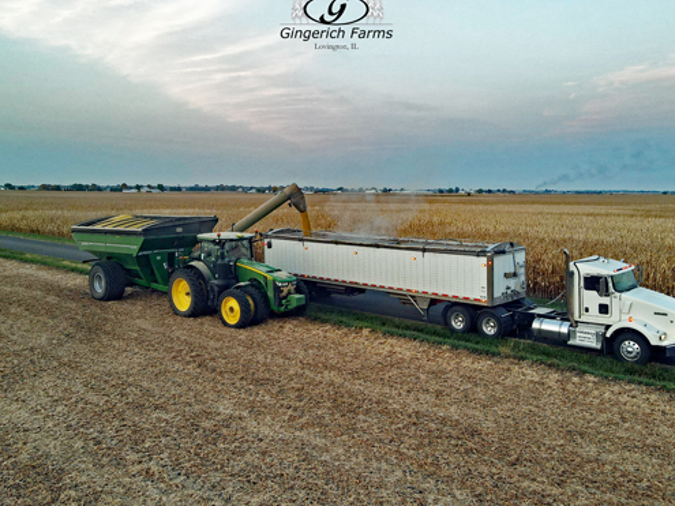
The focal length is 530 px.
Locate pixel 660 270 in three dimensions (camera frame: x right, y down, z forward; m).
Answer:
(10.18, 0.56, 16.39)

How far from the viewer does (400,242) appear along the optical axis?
50.5 ft

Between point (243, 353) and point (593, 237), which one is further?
point (593, 237)

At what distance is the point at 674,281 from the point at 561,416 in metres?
10.1

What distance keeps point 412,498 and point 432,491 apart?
308 mm

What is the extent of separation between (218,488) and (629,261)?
1647 centimetres

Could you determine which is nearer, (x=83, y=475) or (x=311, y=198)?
(x=83, y=475)

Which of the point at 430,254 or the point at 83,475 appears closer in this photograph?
the point at 83,475

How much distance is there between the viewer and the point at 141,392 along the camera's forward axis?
9682 millimetres

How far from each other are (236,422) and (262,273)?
649cm

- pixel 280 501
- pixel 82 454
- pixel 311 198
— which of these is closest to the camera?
pixel 280 501

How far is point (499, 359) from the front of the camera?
456 inches

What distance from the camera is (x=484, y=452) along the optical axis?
7.47m

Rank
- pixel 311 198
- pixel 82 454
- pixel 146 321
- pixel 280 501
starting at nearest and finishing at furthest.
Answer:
1. pixel 280 501
2. pixel 82 454
3. pixel 146 321
4. pixel 311 198

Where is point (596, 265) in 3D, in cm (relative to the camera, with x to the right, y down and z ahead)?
(588, 28, 1184)

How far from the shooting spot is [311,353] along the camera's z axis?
11948 mm

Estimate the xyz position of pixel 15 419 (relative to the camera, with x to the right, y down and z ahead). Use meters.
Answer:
(-5.25, 2.72, 8.63)

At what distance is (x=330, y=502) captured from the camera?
20.6 feet

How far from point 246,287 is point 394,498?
900cm

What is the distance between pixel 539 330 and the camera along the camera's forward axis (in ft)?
40.8

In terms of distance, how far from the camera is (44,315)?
1532cm

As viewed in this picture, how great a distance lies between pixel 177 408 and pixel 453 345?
658cm

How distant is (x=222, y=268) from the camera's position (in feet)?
49.0
